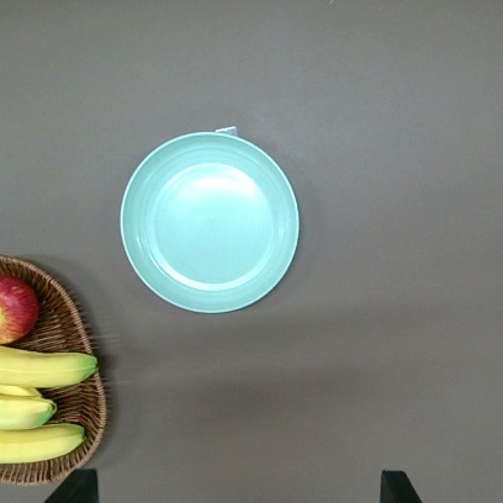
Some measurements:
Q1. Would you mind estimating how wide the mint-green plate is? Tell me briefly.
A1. The width of the mint-green plate is 19.9 cm.

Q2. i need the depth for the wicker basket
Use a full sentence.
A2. From where the picture was taken, the wicker basket is about 54.2 cm away.

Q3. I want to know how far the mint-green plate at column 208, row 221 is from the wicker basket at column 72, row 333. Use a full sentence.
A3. The segment joining the mint-green plate and the wicker basket has a length of 20.1 cm.

